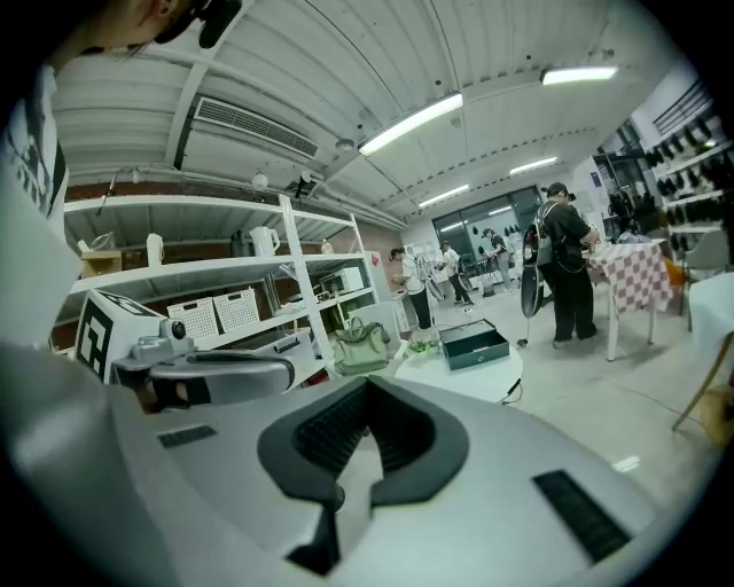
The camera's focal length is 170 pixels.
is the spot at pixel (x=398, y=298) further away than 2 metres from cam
yes
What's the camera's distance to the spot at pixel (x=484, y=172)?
3.07 metres
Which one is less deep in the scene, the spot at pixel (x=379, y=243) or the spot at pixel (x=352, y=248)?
the spot at pixel (x=352, y=248)
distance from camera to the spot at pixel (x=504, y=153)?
2.30 metres
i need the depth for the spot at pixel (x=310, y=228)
1.81 metres
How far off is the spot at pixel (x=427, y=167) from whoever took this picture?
2.78 metres
